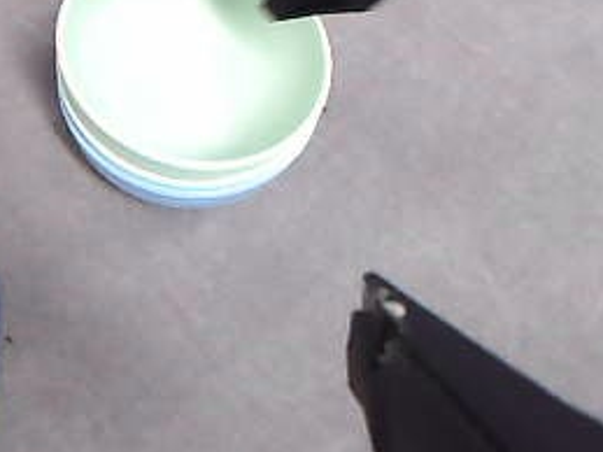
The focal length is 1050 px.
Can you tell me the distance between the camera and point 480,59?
640 millimetres

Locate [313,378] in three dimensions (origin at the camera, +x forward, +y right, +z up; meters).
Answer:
(0.535, 0.005, -0.074)

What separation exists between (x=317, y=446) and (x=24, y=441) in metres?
0.138

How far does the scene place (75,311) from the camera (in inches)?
20.76

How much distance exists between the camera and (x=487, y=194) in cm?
59.9

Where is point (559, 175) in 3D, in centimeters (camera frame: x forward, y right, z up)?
(61.3, 14.3, 2.9)

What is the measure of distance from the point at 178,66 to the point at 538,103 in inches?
8.45

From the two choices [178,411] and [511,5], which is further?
[511,5]

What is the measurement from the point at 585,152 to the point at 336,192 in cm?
14.8

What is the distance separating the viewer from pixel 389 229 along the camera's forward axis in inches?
22.81

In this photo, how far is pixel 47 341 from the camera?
20.40 inches

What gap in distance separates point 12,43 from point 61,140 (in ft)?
0.236

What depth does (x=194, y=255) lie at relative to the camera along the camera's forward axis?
552 mm

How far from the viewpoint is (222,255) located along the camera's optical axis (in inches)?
21.85

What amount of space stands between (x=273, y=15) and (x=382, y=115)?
0.129 metres

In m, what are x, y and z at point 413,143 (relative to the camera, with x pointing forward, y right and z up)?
(0.606, 0.063, 0.047)

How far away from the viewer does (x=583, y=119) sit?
633 millimetres

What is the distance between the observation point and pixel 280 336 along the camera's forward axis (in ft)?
1.778

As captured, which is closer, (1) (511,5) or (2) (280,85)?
(2) (280,85)

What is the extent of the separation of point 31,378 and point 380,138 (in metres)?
0.233

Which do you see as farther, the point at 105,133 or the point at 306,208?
the point at 306,208

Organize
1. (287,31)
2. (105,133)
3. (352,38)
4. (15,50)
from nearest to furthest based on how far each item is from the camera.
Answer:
(105,133)
(287,31)
(15,50)
(352,38)

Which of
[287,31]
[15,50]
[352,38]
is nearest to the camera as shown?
[287,31]
